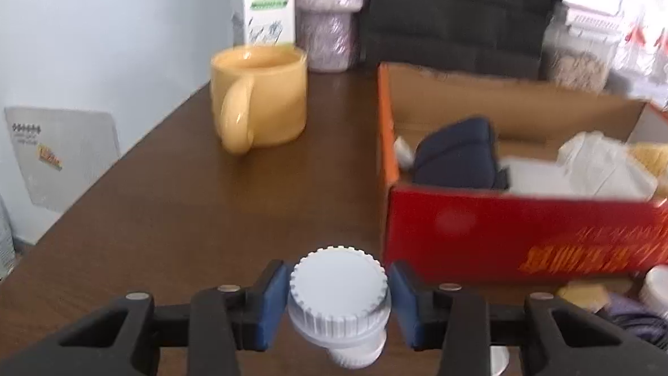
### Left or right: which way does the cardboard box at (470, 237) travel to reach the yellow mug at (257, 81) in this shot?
Left.

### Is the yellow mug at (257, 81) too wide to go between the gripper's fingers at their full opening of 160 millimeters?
No.

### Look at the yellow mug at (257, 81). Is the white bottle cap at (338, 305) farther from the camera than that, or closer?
Closer.

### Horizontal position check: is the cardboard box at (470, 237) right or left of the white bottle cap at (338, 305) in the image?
Right.

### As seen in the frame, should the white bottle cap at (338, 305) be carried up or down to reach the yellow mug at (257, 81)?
Up.

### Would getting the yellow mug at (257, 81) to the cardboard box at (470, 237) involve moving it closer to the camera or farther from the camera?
Closer.

